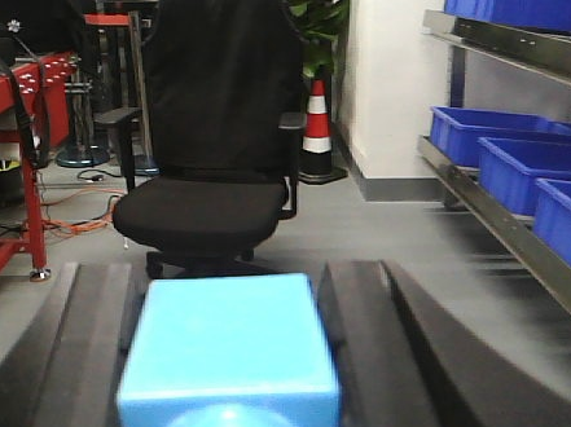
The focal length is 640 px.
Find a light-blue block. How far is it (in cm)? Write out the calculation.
Pixel: (231, 382)
Opposite edges: (124, 370), (334, 370)
Size in pixels = 334 − 124 = 210 px
Physical size ≈ 2.7 cm
Distance from the camera = focal length × physical size ÷ size in pixels = 640 × 2.7 ÷ 210 = 8.2 cm
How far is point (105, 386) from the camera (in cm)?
8.0
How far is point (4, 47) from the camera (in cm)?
215.5
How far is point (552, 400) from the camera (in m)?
0.071
